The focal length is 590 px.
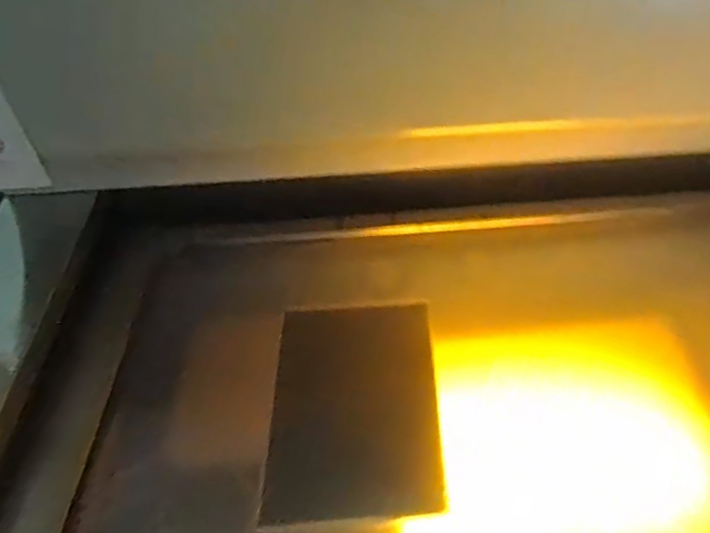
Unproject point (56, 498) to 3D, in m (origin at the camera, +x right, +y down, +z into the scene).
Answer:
(-0.350, 0.278, 0.791)

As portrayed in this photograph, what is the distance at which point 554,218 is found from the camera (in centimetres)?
113.4

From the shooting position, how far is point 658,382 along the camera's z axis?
1050 millimetres

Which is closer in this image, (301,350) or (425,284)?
(301,350)

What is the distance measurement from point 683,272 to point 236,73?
0.869 m

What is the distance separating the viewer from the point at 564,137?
3.408 feet

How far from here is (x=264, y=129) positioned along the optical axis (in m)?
1.070

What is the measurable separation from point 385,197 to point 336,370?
1.523 feet

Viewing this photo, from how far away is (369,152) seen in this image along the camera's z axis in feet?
3.688

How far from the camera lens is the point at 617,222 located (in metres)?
1.093

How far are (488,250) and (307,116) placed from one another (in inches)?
16.65

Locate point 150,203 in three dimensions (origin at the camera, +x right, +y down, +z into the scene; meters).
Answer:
(-0.348, -0.113, 1.096)

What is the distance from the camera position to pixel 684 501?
98.9 cm

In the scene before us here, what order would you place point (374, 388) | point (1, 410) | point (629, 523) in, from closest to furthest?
point (1, 410) < point (374, 388) < point (629, 523)

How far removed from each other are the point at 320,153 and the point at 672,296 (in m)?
0.722

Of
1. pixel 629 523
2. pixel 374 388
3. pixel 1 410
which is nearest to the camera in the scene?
pixel 1 410

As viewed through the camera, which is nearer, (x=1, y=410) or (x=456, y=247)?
(x=1, y=410)

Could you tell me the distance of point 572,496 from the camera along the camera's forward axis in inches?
42.24

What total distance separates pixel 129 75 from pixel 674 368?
1.040 metres

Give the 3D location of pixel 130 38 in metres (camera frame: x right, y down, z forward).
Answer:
(-0.307, -0.322, 0.870)

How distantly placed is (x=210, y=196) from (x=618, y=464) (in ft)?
2.998

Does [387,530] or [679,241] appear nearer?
[387,530]

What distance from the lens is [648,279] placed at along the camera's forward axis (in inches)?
42.05
